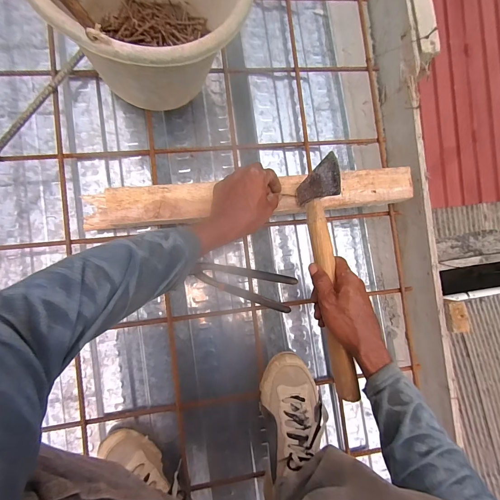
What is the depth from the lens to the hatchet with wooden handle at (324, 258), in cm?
42.1
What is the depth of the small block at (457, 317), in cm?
51.2
